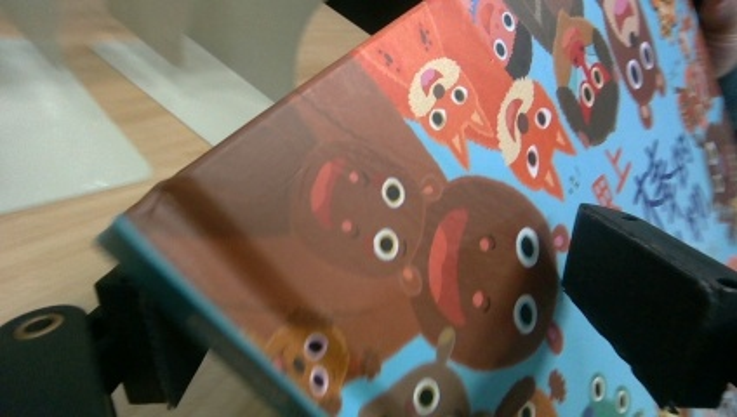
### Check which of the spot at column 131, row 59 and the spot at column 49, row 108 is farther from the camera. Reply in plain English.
The spot at column 131, row 59 is more distant.

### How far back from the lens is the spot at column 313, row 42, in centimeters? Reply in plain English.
The spot at column 313, row 42 sits about 44.8 cm away.

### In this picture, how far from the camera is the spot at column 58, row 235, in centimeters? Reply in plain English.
About 15.9 cm from the camera.

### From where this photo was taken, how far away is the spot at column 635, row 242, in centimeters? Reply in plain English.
Looks like 7.3 cm.

